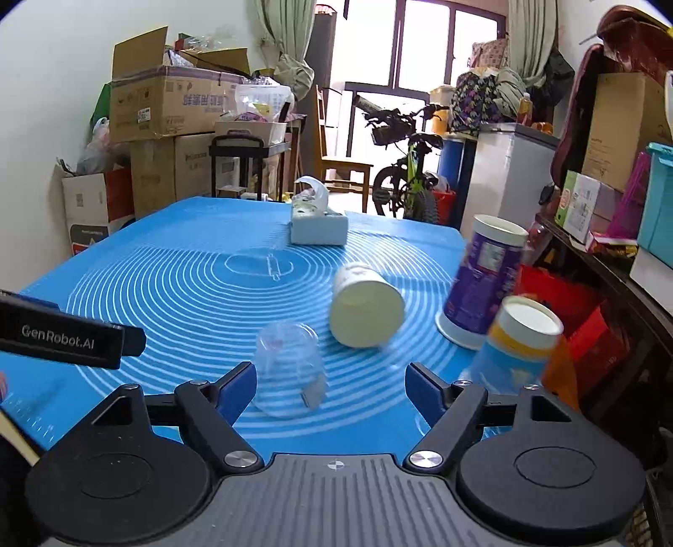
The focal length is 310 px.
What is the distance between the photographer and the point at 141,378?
0.217 m

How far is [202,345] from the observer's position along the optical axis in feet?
0.863

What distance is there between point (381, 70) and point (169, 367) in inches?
125.97

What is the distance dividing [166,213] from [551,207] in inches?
53.35

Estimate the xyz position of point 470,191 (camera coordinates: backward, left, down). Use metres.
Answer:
(-1.771, -0.835, -0.655)

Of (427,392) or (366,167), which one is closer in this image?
(427,392)

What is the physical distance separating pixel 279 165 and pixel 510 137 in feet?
3.895

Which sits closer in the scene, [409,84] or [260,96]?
[260,96]

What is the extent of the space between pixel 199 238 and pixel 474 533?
20.94 inches

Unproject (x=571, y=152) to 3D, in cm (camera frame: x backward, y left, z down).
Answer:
(-85.4, -89.6, -54.7)

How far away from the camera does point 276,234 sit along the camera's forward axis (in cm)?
52.8

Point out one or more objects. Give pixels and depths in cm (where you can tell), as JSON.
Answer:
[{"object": "tissue box", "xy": [318, 224], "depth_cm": 47.6}, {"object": "white paper cup", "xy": [366, 309], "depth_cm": 26.8}, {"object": "yellow-and-blue cup", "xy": [515, 343], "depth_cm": 19.2}, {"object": "blue mat", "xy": [168, 286], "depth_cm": 34.5}, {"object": "purple cup", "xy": [480, 277], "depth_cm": 27.1}, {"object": "clear plastic cup", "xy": [290, 370]}]

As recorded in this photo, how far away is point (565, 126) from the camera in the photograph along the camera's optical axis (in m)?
0.869

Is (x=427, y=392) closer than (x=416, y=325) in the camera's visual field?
Yes

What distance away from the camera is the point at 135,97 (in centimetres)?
65.5

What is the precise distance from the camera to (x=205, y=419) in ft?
0.231

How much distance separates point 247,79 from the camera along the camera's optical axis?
1014 millimetres

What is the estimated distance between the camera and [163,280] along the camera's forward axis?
1.176ft
